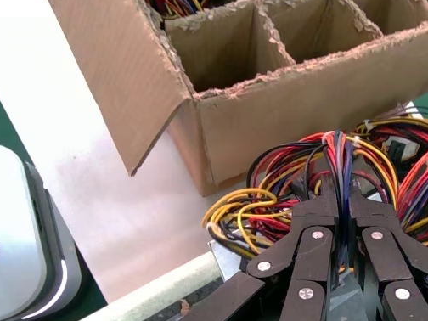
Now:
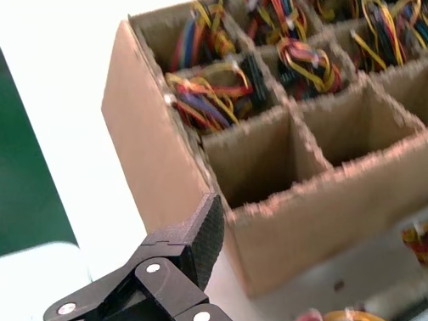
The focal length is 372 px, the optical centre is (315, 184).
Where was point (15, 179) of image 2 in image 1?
out of view
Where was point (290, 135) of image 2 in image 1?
[254, 27]
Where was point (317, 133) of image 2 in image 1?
[280, 29]
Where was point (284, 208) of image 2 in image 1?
[248, 91]
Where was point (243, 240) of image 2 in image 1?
[207, 121]
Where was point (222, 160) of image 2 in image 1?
[184, 46]
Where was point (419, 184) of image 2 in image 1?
[371, 90]
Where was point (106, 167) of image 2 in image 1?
[44, 53]
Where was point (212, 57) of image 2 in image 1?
out of view
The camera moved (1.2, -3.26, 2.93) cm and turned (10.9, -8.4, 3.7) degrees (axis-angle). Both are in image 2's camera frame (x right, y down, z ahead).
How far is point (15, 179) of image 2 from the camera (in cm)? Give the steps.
In image 1: out of view, so can't triangulate
Depth by eye ~ 137.1 cm
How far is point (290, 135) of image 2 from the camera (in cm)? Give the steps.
In image 1: (254, 27)
Lens distortion: small
With the camera's turn undone = (254, 27) rotated by (-10.9, 8.4, -3.7) degrees = (304, 109)
Shift in y = 109 - 135 = -26 px
Pixels from centre = 109 - 184 = -75 px
Depth = (focal length * move down - pixels from centre * move ahead) / shift = (372 * (-3.26) - (-75) * 2.93) / (-26) = (-1212.72 - (-219.75)) / (-26) = -992.97 / (-26) = 38.2 cm
